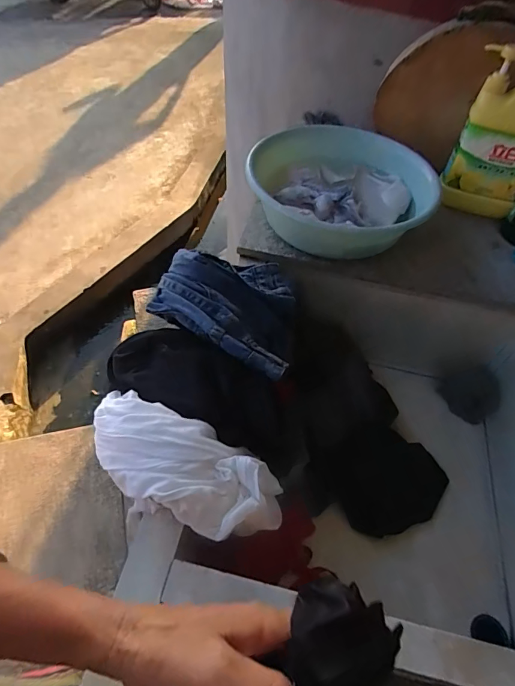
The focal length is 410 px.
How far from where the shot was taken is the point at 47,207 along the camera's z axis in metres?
2.002

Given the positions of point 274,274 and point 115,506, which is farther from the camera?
point 115,506

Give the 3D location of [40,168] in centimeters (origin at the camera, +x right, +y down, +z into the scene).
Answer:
(-125.2, -101.0, 235.3)

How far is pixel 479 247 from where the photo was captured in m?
0.687

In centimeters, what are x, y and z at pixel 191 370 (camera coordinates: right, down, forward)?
(-7.4, 3.2, 46.1)

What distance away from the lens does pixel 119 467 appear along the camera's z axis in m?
0.416

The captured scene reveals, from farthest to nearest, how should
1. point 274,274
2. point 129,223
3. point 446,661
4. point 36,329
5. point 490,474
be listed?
1. point 129,223
2. point 36,329
3. point 490,474
4. point 274,274
5. point 446,661

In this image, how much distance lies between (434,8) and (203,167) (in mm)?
1600

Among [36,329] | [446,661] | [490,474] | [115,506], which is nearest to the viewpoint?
[446,661]

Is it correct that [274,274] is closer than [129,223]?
Yes

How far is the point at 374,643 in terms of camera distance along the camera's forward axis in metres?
0.242

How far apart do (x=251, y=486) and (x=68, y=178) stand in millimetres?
2341

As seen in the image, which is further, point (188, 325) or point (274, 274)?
point (274, 274)

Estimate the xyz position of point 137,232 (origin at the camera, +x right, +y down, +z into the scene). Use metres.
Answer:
(-0.552, -0.510, 1.878)

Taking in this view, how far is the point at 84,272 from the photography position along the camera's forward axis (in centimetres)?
169.3

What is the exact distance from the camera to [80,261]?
5.702 feet

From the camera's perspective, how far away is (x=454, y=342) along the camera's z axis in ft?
2.353

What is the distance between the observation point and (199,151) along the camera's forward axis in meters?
2.312

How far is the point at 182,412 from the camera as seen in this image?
0.442 meters

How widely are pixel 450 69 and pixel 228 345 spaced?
22.98 inches

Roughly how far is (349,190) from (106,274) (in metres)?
1.296

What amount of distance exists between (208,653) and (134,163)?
8.229 ft

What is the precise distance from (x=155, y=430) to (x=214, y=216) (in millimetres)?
1891
